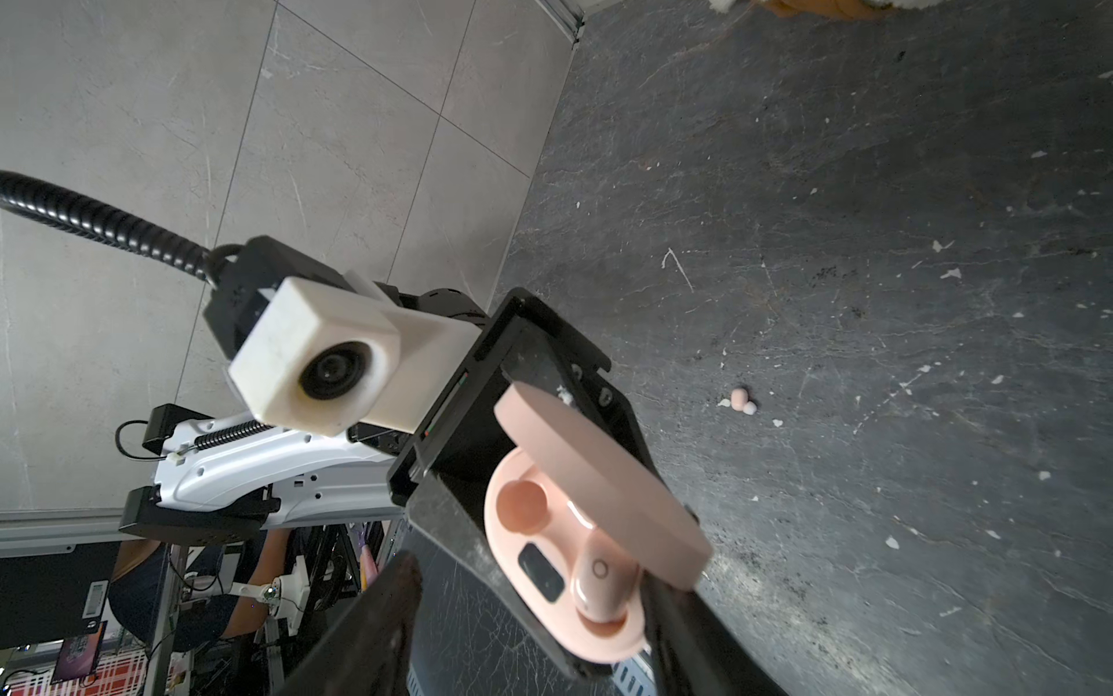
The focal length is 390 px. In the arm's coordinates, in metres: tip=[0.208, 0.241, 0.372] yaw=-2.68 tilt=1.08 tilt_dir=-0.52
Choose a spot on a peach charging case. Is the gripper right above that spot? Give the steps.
Peach charging case: pixel (600, 489)
Going straight down, the gripper lands at: (568, 564)
Offset right in the picture ≈ 0.026 m
Offset up in the picture ≈ 0.017 m
Picture right, in the arm's axes = (cos(yaw), sin(yaw)) = (cos(-2.68), sin(-2.68)) = (-0.895, -0.445)
Picture up, in the arm's axes = (-sin(yaw), cos(yaw)) = (0.445, -0.895)
Move = offset right × picture right + offset up × picture up = 0.026 × (-0.895, -0.445) + 0.017 × (0.445, -0.895) = (-0.016, -0.027) m
New position = tip + move = (0.208, 0.241) + (-0.016, -0.027) = (0.192, 0.214) m
Length of the move = √((-0.016)² + (-0.027)²) = 0.031 m
Lined up (within 0.02 m)? 0.031 ≥ 0.02, so no
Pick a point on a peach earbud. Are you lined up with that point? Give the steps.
Peach earbud: pixel (604, 571)
Going straight down, the gripper lands at: (568, 564)
Offset right in the picture ≈ 0.011 m
Offset up in the picture ≈ 0.000 m
Picture right, in the arm's axes = (cos(yaw), sin(yaw)) = (cos(-2.68), sin(-2.68)) = (-0.895, -0.445)
Picture up, in the arm's axes = (-sin(yaw), cos(yaw)) = (0.445, -0.895)
Move = offset right × picture right + offset up × picture up = 0.011 × (-0.895, -0.445) + 0.000 × (0.445, -0.895) = (-0.010, -0.005) m
New position = tip + move = (0.208, 0.241) + (-0.010, -0.005) = (0.198, 0.236) m
Length of the move = √((-0.010)² + (-0.005)²) = 0.011 m
Lined up (within 0.02 m)? 0.011 < 0.02, so yes
